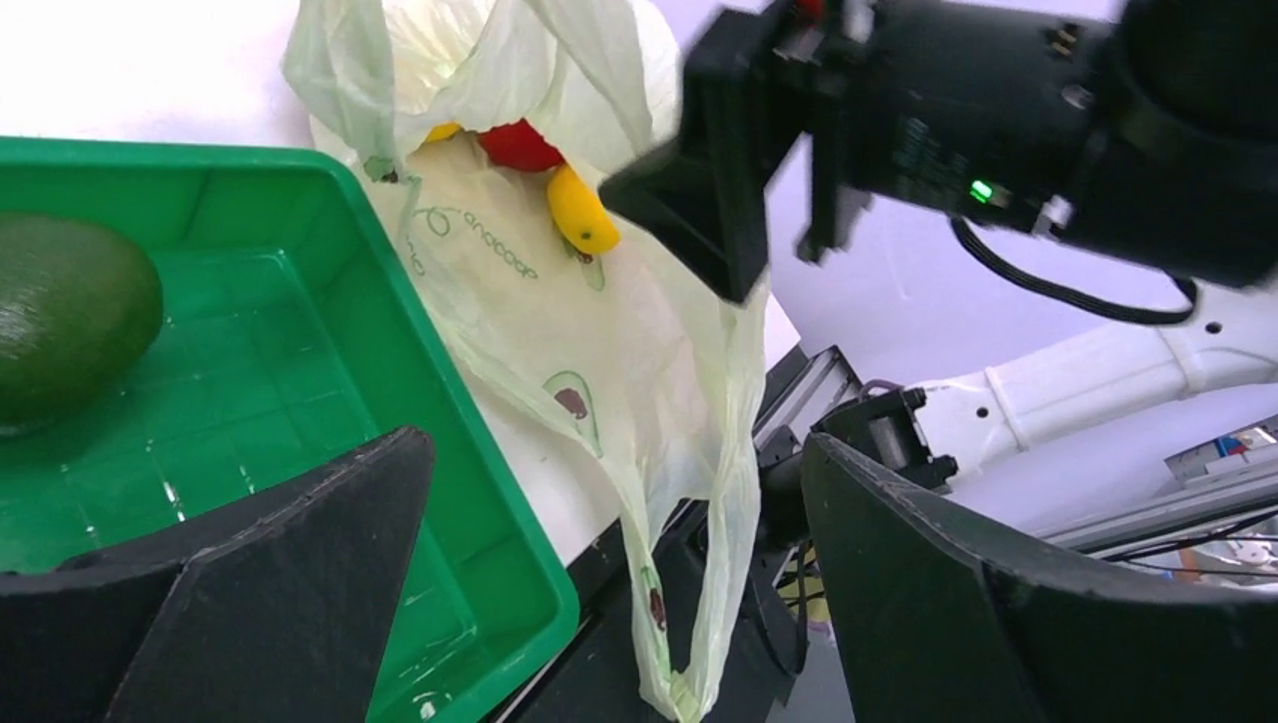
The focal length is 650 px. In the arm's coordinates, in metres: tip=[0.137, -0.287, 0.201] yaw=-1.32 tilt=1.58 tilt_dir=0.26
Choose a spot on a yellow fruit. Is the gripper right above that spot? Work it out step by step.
Yellow fruit: at (579, 214)
Where the gripper would land: (296, 632)
Error right in the image ≈ 0.083 m
Error up in the image ≈ 0.304 m
Image right, in the arm's axes = (cos(yaw), sin(yaw)) = (cos(-1.32), sin(-1.32)) = (0.248, -0.969)
Image up, in the arm's axes = (-sin(yaw), cos(yaw)) = (0.969, 0.248)
Move = error right × image right + error up × image up = 0.083 × (0.248, -0.969) + 0.304 × (0.969, 0.248) = (0.315, -0.005) m
Goal = tip + move = (0.137, -0.287) + (0.315, -0.005) = (0.452, -0.292) m
Length of the move = √(0.315² + (-0.005)²) = 0.315 m
Lined up (within 0.02 m)? 0.315 ≥ 0.02, so no
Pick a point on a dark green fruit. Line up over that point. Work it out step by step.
Dark green fruit: at (82, 300)
Where the gripper would land: (296, 632)
Error right in the image ≈ -0.112 m
Error up in the image ≈ 0.061 m
Image right, in the arm's axes = (cos(yaw), sin(yaw)) = (cos(-1.32), sin(-1.32)) = (0.248, -0.969)
Image up, in the arm's axes = (-sin(yaw), cos(yaw)) = (0.969, 0.248)
Move = error right × image right + error up × image up = -0.112 × (0.248, -0.969) + 0.061 × (0.969, 0.248) = (0.031, 0.124) m
Goal = tip + move = (0.137, -0.287) + (0.031, 0.124) = (0.168, -0.163) m
Length of the move = √(0.031² + 0.124²) = 0.128 m
Lined up before the move (within 0.02 m)? 0.128 ≥ 0.02, so no
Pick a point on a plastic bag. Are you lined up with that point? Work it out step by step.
Plastic bag: at (597, 338)
Where the gripper would land: (296, 632)
Error right in the image ≈ 0.135 m
Error up in the image ≈ 0.240 m
Image right, in the arm's axes = (cos(yaw), sin(yaw)) = (cos(-1.32), sin(-1.32)) = (0.248, -0.969)
Image up, in the arm's axes = (-sin(yaw), cos(yaw)) = (0.969, 0.248)
Move = error right × image right + error up × image up = 0.135 × (0.248, -0.969) + 0.240 × (0.969, 0.248) = (0.266, -0.071) m
Goal = tip + move = (0.137, -0.287) + (0.266, -0.071) = (0.403, -0.358) m
Length of the move = √(0.266² + (-0.071)²) = 0.275 m
Lined up (within 0.02 m)? 0.275 ≥ 0.02, so no
